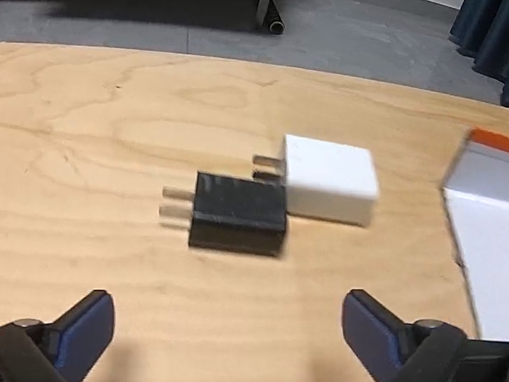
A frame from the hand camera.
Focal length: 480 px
Does the white charger plug at pixel (331, 179) measure more than 7.4cm in width? (yes/no)
=> no
To end up at the black charger plug at pixel (238, 220), should the white charger plug at pixel (331, 179) be nudged left or right?
=> left
